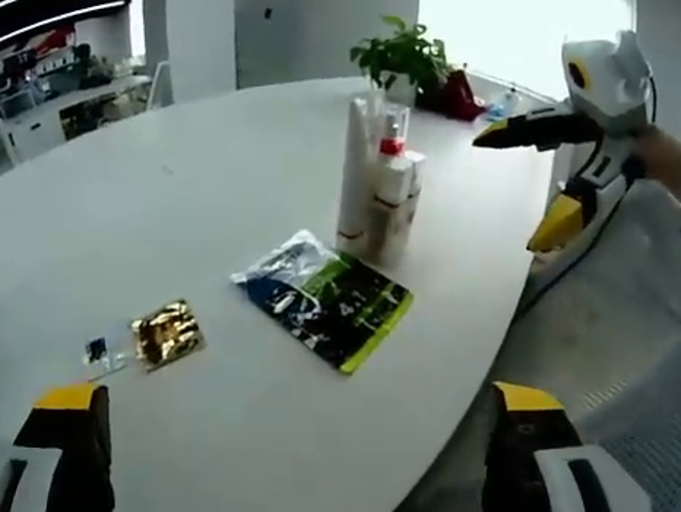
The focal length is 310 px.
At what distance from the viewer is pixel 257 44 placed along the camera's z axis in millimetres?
2839

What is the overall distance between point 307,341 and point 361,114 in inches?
8.05

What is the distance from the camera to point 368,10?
2.098 metres

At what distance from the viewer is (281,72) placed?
2.928 metres

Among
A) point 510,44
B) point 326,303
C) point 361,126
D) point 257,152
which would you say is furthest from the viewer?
point 510,44

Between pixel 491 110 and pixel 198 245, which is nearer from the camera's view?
pixel 198 245

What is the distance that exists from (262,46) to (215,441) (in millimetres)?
3711

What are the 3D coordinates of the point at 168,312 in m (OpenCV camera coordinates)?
(-0.168, 0.057, 0.269)

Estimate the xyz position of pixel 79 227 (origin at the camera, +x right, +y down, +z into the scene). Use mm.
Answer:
(-397, -43, 349)

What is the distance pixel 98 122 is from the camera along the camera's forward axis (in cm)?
249.3

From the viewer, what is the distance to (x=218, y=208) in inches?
16.33

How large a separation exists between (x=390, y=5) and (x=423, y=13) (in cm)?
30.4

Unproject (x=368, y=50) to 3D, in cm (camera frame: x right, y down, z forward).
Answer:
(12.8, -73.7, 94.2)

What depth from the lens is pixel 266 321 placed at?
0.281m

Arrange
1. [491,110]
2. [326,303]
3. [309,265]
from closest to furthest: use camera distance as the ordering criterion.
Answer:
[326,303] < [309,265] < [491,110]

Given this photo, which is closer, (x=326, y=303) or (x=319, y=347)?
(x=319, y=347)

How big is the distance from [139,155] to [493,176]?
79.5cm

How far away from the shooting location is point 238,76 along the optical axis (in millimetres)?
3205

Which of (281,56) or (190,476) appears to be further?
(281,56)

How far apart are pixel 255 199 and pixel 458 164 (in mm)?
460

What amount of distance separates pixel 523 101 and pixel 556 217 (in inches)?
70.93

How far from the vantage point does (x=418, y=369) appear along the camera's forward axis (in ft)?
0.847

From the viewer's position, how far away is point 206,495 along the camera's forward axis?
0.153 metres
